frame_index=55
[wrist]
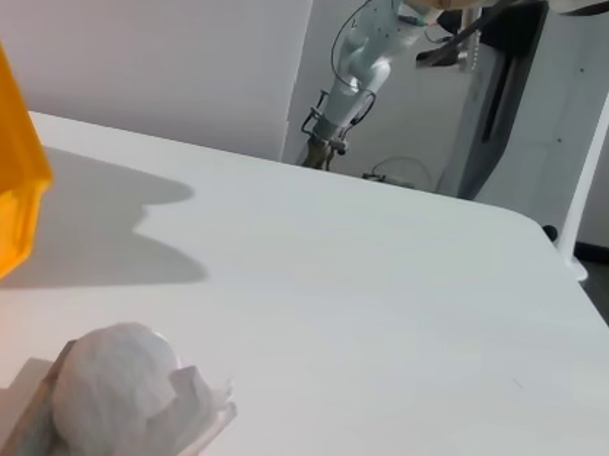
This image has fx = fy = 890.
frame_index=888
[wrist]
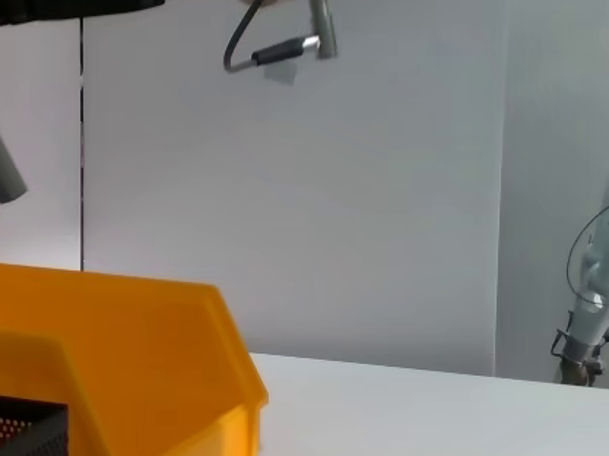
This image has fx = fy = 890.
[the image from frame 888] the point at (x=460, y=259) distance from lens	813 mm.
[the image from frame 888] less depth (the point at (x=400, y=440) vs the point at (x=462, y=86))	The point at (x=400, y=440).
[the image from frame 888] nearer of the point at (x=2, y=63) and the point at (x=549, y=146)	The point at (x=2, y=63).
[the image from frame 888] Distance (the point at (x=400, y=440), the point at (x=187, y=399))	168 mm.
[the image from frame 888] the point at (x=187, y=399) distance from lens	510 mm.
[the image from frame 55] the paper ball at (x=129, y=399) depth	295 mm.
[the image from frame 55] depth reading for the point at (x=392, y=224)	607 mm.
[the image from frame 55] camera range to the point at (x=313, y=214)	594 mm.
